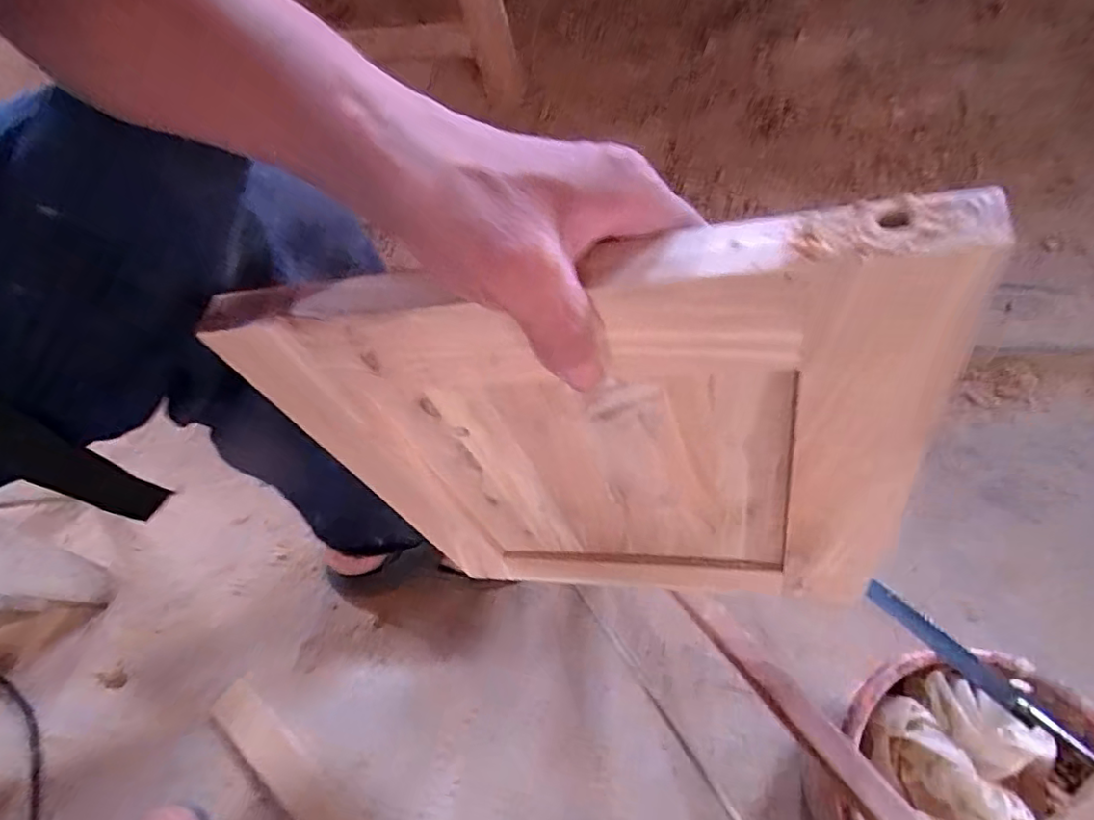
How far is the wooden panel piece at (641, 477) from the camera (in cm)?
34.6
